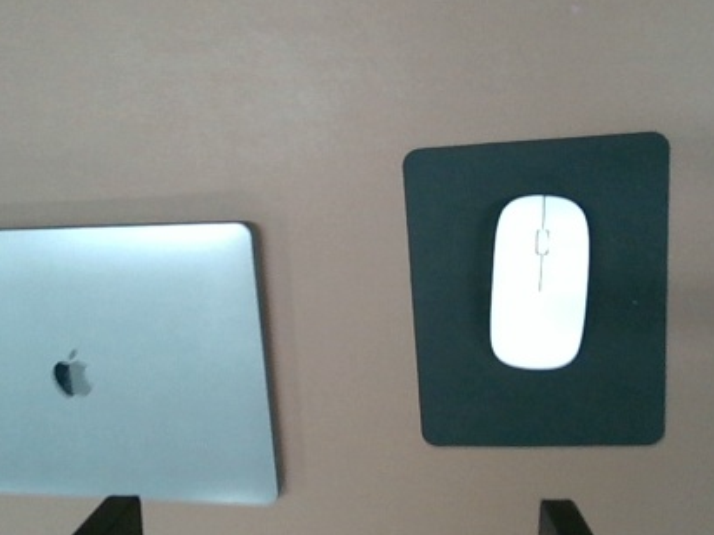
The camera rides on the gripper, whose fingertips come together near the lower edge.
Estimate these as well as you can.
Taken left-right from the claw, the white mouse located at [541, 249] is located 10.6 cm to the right.
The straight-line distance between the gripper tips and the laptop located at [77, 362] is 39.4 cm.
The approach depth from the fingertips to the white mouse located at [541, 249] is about 24.9 cm.
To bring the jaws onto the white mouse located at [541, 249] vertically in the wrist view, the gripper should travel 5.8 cm up.
